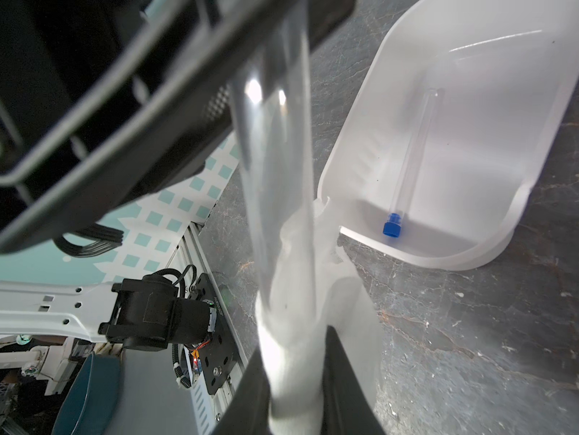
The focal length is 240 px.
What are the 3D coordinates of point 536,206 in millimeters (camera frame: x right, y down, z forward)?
(188, -7, 179)

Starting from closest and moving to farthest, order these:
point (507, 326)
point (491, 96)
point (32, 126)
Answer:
point (32, 126), point (507, 326), point (491, 96)

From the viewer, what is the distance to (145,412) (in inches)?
19.28

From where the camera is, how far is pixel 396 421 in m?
0.20

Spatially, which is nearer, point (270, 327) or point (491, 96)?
point (270, 327)

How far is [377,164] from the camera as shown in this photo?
28.8 cm

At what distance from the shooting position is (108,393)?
22.70 inches

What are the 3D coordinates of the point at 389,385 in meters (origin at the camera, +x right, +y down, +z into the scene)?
(0.087, 0.134, 0.211)

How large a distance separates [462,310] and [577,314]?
0.202ft

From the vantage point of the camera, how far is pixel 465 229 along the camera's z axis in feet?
0.68

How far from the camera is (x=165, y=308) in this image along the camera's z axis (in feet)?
1.13

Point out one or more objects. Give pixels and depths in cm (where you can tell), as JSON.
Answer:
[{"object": "white cloth", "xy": [292, 339]}, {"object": "white tray", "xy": [423, 260], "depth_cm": 16.2}]

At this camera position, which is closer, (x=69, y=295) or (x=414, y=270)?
(x=414, y=270)

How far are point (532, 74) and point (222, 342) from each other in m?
0.47

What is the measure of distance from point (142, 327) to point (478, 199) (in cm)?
40.1

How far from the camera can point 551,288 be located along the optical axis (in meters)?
0.16

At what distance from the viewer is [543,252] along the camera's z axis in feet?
0.56

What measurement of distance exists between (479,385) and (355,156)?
0.21 m
